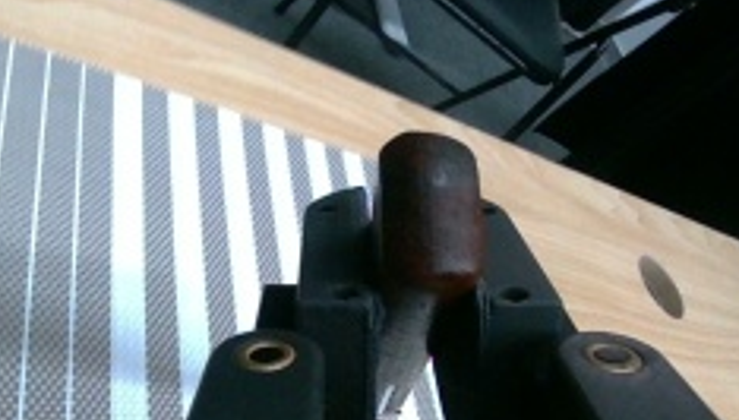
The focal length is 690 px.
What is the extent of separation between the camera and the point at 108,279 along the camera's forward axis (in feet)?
0.701

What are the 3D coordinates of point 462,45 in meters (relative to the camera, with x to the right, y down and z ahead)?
(0.255, -0.454, 1.929)

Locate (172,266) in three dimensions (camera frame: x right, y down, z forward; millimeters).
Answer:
(-68, 20, 232)

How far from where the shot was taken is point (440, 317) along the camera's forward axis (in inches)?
3.42

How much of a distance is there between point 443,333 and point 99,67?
0.217 metres

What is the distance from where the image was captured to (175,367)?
0.696 feet

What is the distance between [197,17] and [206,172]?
9.0cm

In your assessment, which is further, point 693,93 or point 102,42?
point 693,93

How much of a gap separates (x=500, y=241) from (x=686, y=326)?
445mm

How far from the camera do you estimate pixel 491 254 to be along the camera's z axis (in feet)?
0.296

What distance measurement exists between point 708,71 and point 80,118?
1.443 metres

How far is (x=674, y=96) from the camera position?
1.473 meters

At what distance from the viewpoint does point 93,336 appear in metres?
0.200

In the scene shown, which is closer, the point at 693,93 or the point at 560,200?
the point at 560,200

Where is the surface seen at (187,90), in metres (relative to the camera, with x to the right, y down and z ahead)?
(-0.076, -0.050, 0.285)

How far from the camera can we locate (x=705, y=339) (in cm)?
49.2

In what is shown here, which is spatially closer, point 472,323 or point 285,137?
point 472,323

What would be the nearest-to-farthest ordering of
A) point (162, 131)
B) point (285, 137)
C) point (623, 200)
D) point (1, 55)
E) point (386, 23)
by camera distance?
point (1, 55)
point (162, 131)
point (285, 137)
point (623, 200)
point (386, 23)

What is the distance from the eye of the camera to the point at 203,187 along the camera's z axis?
0.261 meters

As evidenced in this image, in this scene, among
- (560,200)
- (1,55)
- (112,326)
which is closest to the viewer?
(112,326)

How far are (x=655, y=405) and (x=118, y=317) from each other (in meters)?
0.179

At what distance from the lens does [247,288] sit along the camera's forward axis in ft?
0.814

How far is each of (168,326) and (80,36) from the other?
0.124 m
